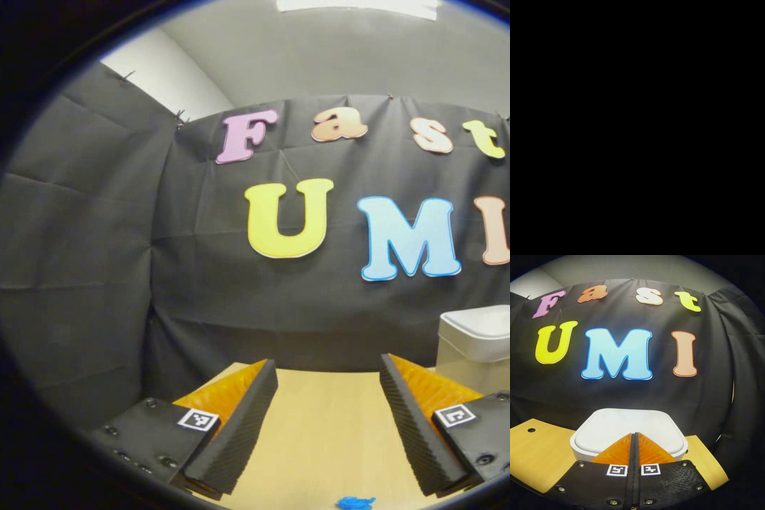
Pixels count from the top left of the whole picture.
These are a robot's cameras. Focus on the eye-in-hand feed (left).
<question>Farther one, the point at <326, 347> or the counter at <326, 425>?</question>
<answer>The point at <326, 347> is the farther one.</answer>
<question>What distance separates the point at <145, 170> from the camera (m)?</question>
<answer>It's 1.022 meters away.</answer>
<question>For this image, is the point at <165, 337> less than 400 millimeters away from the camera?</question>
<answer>no</answer>
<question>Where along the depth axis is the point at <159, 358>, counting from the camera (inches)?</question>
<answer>Close to 38.7 inches.</answer>
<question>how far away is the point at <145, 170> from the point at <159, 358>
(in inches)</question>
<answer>Close to 41.9 inches.</answer>
